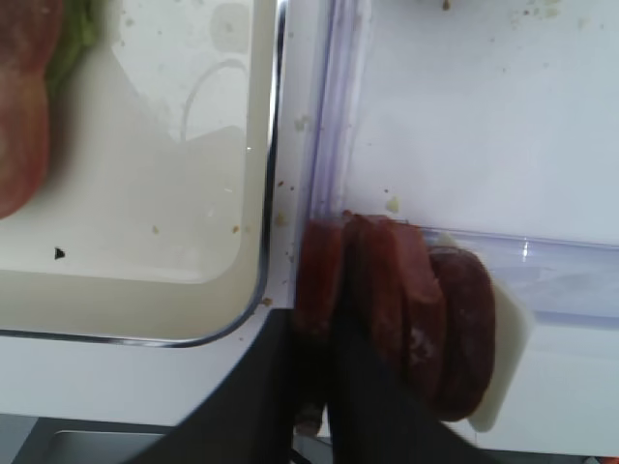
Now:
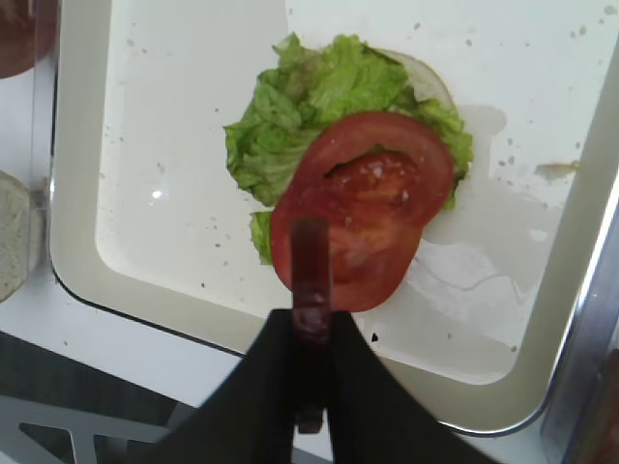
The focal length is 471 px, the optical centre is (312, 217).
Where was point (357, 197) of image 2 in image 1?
out of view
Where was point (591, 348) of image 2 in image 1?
[320, 207]
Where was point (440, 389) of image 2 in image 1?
[159, 296]
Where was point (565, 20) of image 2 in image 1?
out of view
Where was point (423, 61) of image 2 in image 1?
out of view
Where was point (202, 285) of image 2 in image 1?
out of view
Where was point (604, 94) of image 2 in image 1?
out of view
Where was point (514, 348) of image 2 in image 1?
[234, 228]
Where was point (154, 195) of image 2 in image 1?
out of view
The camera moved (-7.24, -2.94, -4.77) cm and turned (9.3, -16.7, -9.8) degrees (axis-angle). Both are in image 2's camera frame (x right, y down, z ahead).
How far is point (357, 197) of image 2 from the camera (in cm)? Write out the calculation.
In image 1: out of view, so can't triangulate
Estimated depth ≈ 19.2 cm
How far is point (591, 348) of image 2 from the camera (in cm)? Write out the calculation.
In image 1: (320, 207)
Lens distortion: small
With the camera's turn undone = (320, 207) rotated by (-9.3, 16.7, 9.8) degrees = (457, 299)
Shift in x = 457 - 591 = -134 px
Pixels from centre = 457 - 312 = 145 px
Depth = (focal length * move right - pixels from centre * move ahead) / shift = (471 * (-7.24) - 145 * (-4.77)) / (-134) = (-3410.04 - (-691.65)) / (-134) = -2718.39 / (-134) = 20.3 cm
